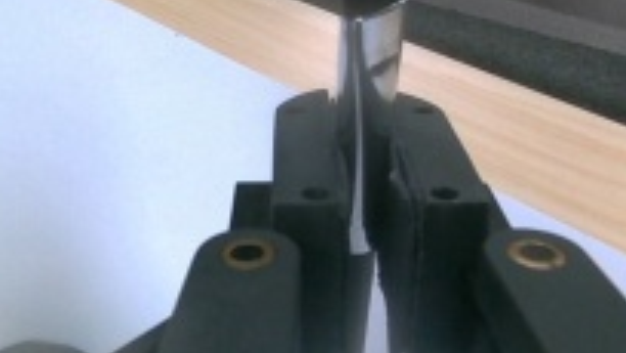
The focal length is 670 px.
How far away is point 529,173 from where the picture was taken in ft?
1.176

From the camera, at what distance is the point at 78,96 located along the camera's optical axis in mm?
388

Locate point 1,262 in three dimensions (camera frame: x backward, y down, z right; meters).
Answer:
(-0.310, 0.039, -0.144)

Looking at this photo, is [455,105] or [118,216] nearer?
[118,216]

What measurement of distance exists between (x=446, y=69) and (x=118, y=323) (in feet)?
0.825

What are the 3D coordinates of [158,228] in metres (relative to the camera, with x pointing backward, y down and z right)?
(-0.319, 0.024, -0.074)

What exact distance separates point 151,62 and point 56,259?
14.7cm

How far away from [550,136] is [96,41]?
0.941 feet

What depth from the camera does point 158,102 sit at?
1.251 feet

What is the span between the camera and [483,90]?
407 millimetres

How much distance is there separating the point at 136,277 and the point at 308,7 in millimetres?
256

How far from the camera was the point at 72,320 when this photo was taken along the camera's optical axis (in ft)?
0.943

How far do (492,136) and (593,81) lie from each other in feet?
3.830

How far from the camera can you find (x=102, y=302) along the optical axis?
0.293m

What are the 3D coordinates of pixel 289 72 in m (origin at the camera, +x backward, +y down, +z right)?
(-0.430, -0.068, -0.015)

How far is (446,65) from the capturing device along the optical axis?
42.3cm

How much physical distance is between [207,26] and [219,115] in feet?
0.423

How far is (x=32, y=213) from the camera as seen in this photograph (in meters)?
0.329

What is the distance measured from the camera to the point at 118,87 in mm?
392

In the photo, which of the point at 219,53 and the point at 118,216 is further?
the point at 219,53
